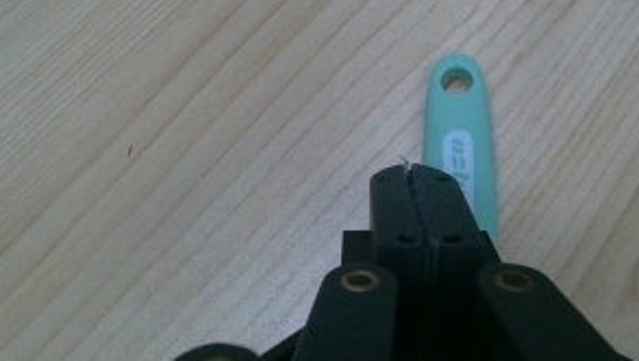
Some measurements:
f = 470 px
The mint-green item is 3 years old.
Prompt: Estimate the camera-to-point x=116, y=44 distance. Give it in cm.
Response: 15.5 centimetres.

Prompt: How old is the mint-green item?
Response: 3 years old

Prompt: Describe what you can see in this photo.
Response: A black gripper reaches in from the bottom of the view, over a pale surface with a wood grain. Partly hidden behind it is a mint-green object with a rounded end, a hole near the tip and pale lettering.

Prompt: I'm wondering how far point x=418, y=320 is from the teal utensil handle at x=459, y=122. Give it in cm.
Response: 4.9 centimetres.

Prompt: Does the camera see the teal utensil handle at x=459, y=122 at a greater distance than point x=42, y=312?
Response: No.

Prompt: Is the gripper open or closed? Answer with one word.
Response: Closed

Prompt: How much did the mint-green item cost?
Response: I can't tell its price from the photo.

